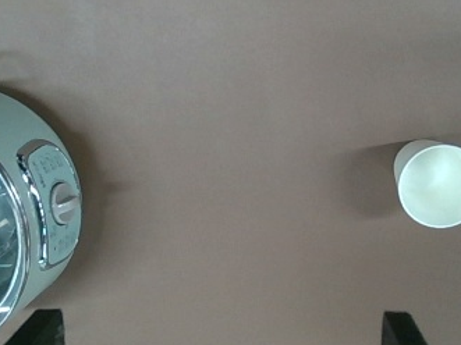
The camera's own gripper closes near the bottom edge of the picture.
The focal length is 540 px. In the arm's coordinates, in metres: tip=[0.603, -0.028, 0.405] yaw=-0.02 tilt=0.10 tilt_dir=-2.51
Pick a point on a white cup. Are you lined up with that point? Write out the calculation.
White cup: at (439, 178)
Going straight down, the gripper lands at: (277, 138)
Offset right in the picture ≈ 0.149 m
Offset up in the picture ≈ -0.026 m
Picture right, in the arm's axes = (cos(yaw), sin(yaw)) = (cos(-0.02), sin(-0.02)) = (1.000, -0.020)
Picture up, in the arm's axes = (-sin(yaw), cos(yaw)) = (0.020, 1.000)
Move = offset right × picture right + offset up × picture up = 0.149 × (1.000, -0.020) + (-0.026) × (0.020, 1.000) = (0.148, -0.029) m
Target = tip + move = (0.603, -0.028) + (0.148, -0.029) = (0.751, -0.057) m
Length of the move = √(0.148² + (-0.029)²) = 0.151 m
Lined up (within 0.02 m)? 0.151 ≥ 0.02, so no
